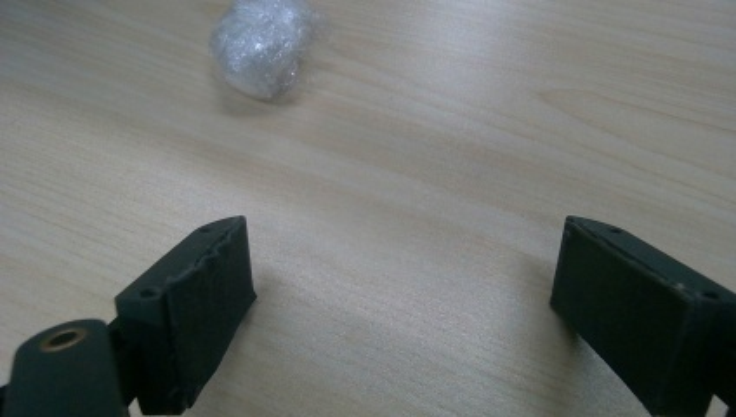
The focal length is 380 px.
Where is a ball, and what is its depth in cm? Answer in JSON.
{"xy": [262, 46], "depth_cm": 12.8}
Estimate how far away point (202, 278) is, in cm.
6.7
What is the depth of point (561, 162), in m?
0.126
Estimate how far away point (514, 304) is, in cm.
10.4
